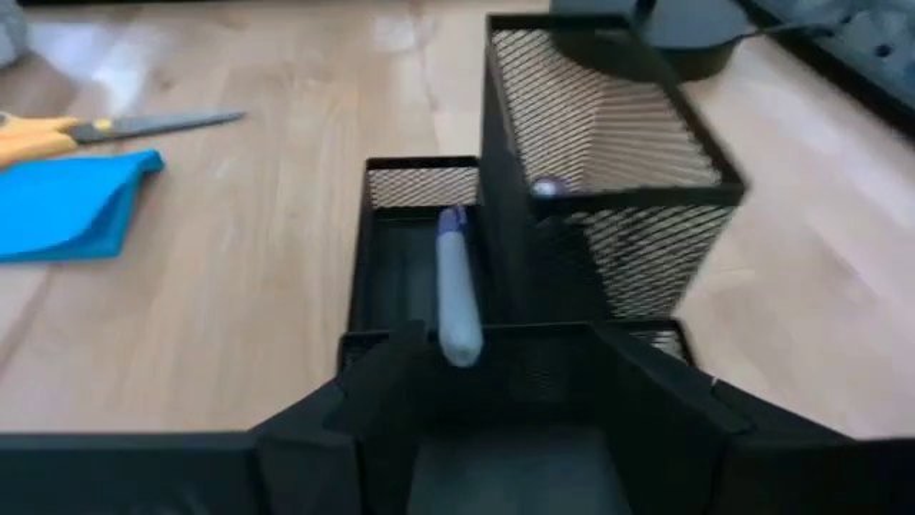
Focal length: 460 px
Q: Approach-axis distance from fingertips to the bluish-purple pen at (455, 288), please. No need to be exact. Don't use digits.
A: three centimetres
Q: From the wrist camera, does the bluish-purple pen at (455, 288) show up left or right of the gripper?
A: left
